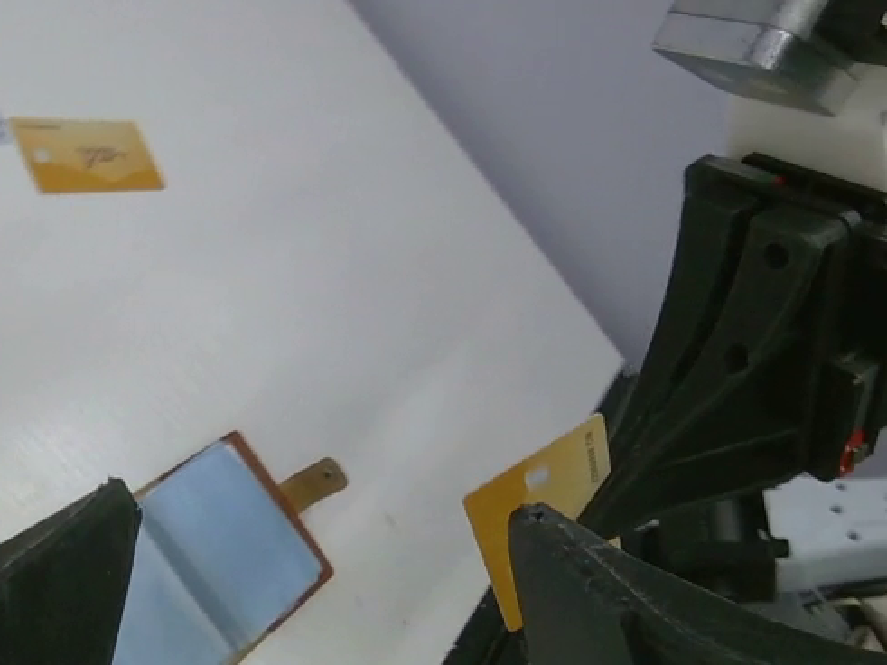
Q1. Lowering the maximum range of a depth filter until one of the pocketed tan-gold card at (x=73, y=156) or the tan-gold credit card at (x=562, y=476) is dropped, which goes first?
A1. The pocketed tan-gold card

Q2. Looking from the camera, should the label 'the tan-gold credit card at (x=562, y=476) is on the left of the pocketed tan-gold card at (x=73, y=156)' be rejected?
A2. Yes

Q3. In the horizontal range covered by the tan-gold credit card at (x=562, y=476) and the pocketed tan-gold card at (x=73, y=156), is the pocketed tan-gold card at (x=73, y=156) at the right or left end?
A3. Left

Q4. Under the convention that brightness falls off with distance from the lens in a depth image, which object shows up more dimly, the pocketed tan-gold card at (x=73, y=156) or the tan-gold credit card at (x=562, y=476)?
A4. The pocketed tan-gold card

